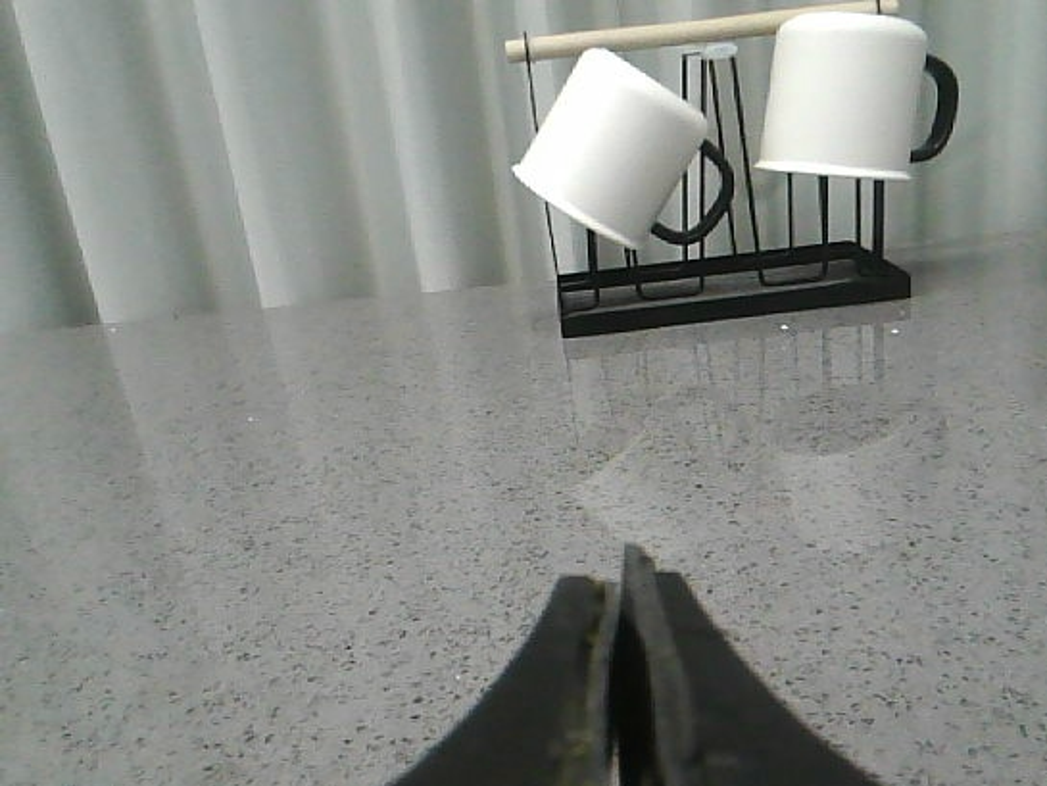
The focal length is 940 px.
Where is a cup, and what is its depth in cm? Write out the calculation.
Pixel: (617, 143)
Opposite edges: (591, 230), (676, 97)
Size in the image = √((676 − 591)² + (230 − 97)²) = 158 px
True size ≈ 8.7 cm
Depth = focal length × true size ÷ size in the image = 940 × 8.7 ÷ 158 = 51.8 cm
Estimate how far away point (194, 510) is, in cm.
41.2
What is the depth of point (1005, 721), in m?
0.24
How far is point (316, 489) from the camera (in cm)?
41.9
